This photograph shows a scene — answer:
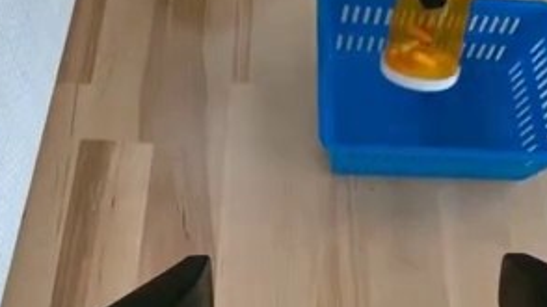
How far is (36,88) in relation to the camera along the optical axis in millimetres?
351

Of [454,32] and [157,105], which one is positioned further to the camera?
[157,105]

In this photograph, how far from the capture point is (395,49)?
31.9 centimetres

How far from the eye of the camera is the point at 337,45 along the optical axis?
0.40 metres

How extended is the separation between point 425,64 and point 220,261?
0.518 feet

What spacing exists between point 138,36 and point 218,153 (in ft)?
0.34

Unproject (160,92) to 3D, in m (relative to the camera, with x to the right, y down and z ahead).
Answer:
(-0.071, -0.039, 0.395)

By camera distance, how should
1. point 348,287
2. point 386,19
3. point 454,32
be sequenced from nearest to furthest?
point 454,32 < point 348,287 < point 386,19

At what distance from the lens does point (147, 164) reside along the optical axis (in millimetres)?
371

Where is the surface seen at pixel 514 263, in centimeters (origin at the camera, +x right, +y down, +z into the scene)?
(4.1, 1.9, 10.0)

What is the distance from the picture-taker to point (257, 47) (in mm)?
416

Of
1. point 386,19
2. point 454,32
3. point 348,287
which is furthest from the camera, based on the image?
point 386,19

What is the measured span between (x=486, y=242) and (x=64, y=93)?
0.914ft

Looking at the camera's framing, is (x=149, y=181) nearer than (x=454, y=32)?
No

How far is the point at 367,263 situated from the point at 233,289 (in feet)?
0.26

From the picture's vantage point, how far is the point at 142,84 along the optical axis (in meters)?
0.40

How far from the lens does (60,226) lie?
349 millimetres

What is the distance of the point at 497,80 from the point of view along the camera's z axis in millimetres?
413

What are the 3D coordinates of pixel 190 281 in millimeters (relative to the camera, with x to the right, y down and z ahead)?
(-12, 19, 91)

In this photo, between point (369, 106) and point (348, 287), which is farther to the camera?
point (369, 106)

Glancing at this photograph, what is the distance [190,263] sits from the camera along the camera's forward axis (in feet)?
0.33

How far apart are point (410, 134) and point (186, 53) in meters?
0.16

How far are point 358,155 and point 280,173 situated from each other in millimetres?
55
